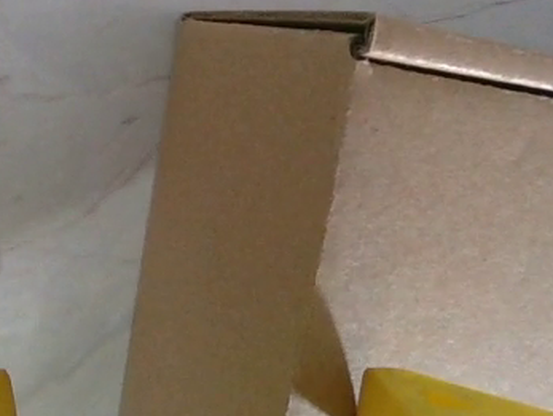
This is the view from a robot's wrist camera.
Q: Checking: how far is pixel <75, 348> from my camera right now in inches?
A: around 4.8 in
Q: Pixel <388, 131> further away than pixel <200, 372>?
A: nope
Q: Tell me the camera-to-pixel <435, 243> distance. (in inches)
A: around 3.9 in
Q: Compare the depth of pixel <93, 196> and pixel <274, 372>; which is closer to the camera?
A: pixel <274, 372>
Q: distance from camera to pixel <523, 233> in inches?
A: around 4.3 in
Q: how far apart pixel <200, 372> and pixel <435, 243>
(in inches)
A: around 1.7 in
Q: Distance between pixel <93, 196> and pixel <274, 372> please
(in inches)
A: around 1.9 in
